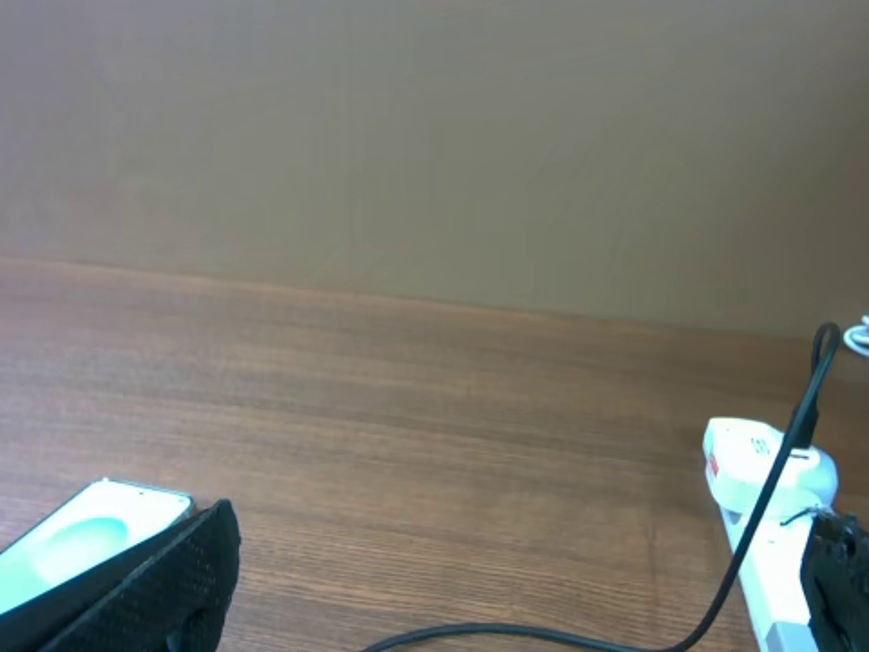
### Please estimate the fingertips' distance from the phone seen at (116, 513).
Distance is 13.0 in.

